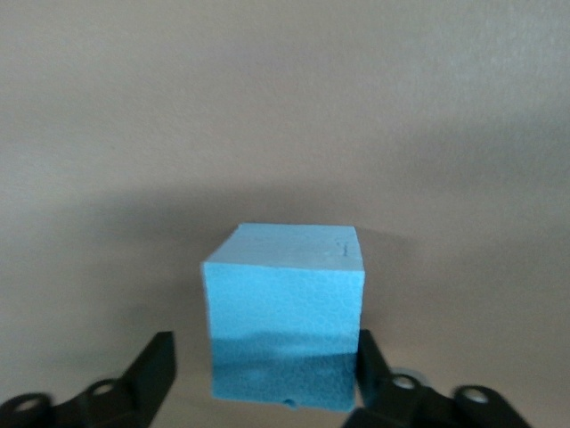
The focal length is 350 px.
Q: What depth does the camera see the blue block at (285, 312) at? Tell me briefly.
A: The camera is 13.0 cm from the blue block at (285, 312).
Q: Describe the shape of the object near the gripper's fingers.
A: It is shaped like a cube.
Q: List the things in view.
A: A blue cube, two black gripper fingers and a plain greyish surface are in view.
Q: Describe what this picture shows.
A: A light blue foam-like cube sits on a plain greyish surface between the two black fingers of a gripper.
Q: lateral offset of the blue block at (285, 312) from the gripper fingers? Tell me briefly.
A: Approximately 1.0 cm right.
